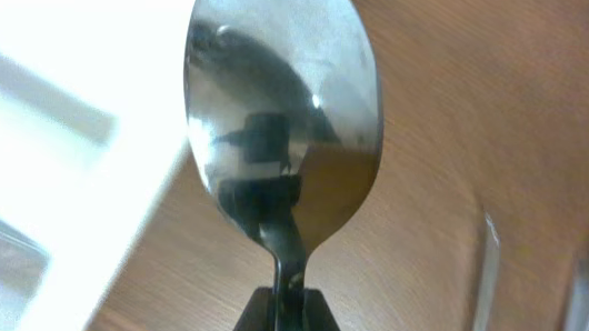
**How far back from the lens is point (131, 14)?
(A) 0.20 m (B) 0.13 m**
(A) 0.20 m

**Please estimate how far point (55, 296) lies from point (268, 316).
(A) 0.20 m (B) 0.14 m**
(A) 0.20 m

**Which of the two, point (268, 316) or point (142, 120), is further from the camera?
(A) point (142, 120) (B) point (268, 316)**
(A) point (142, 120)

**Work out how far point (485, 262) is from the camera's viewpoint.
(A) 0.61 m (B) 0.36 m (C) 0.22 m (D) 1.01 m**
(C) 0.22 m

**I want to know how far point (55, 296) is from the camera.
(A) 0.21 m (B) 0.14 m**
(A) 0.21 m

**Estimate how far from the lens point (563, 16) is.
(A) 0.21 m (B) 0.30 m (C) 0.42 m**
(A) 0.21 m

**What is the distance between the camera and point (572, 203)?
(A) 0.75 m (B) 0.41 m (C) 0.12 m (D) 0.22 m**
(D) 0.22 m

